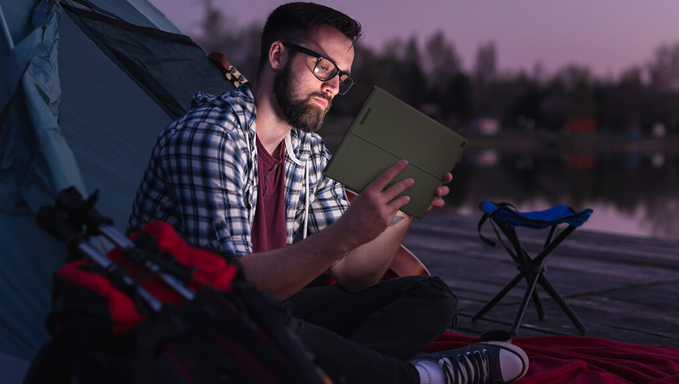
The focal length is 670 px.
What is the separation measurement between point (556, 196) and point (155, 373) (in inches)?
662

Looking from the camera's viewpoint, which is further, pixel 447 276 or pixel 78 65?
pixel 447 276

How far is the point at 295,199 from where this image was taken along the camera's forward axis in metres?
2.18

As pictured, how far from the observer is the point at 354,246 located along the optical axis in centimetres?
158

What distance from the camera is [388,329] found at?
75.6 inches

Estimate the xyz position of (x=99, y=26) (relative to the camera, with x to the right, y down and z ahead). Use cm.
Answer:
(-94, -65, 260)

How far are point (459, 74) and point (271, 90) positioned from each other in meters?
59.0

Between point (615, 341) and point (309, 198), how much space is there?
145 centimetres

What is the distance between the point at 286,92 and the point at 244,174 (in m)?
0.33

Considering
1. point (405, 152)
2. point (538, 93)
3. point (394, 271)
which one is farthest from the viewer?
point (538, 93)

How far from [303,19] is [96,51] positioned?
1125 mm

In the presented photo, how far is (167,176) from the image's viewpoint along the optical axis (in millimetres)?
1765

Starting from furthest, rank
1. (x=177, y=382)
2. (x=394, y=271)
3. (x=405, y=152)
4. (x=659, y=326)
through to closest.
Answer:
(x=659, y=326) → (x=394, y=271) → (x=405, y=152) → (x=177, y=382)

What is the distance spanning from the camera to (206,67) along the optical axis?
294 cm

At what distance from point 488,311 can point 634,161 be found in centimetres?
3557

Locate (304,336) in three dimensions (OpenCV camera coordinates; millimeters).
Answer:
(-81, 336, 1557)

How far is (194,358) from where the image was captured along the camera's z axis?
1153mm

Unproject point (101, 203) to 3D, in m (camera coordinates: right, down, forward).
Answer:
(-0.95, 0.04, 2.66)

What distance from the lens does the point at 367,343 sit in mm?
1880

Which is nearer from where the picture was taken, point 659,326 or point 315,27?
point 315,27

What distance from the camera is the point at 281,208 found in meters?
2.10

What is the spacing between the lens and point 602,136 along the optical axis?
59.6 metres
